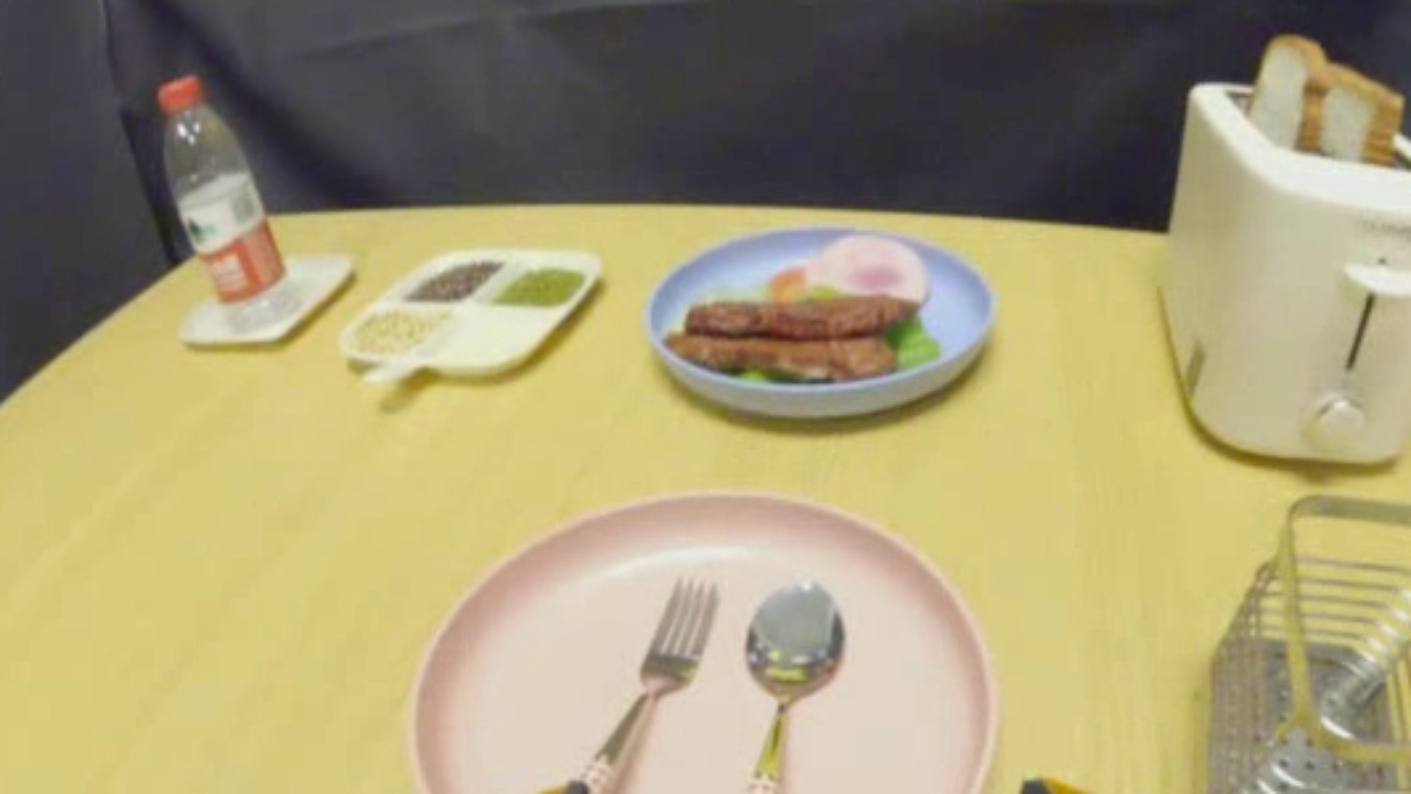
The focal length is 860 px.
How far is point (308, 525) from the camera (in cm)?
35.8
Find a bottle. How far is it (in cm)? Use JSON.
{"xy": [207, 165], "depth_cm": 44.6}
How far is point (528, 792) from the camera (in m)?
0.236
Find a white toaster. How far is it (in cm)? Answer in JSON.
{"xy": [1324, 244], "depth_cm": 31.4}
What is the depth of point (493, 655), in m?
0.289
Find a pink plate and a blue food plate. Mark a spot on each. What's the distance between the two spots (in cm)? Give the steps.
Pink plate: at (525, 689), depth ≈ 27.7 cm
Blue food plate: at (747, 258), depth ≈ 54.6 cm
Gap across the image ≈ 23.9 cm
Depth gap = 54.6 - 27.7 = 26.9 cm
Straight-line distance = √(gap across the image² + depth gap²) = √(23.9² + 26.9²) = 36.0 cm
